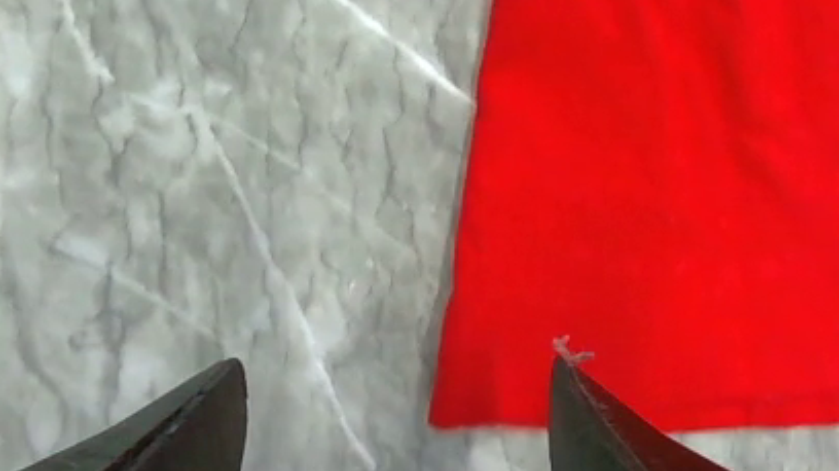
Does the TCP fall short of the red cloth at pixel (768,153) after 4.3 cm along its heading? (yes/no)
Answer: yes
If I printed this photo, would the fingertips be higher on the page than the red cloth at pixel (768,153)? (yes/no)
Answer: No.
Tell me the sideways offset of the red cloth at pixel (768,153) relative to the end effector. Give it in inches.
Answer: My estimate is 3.3 in right.
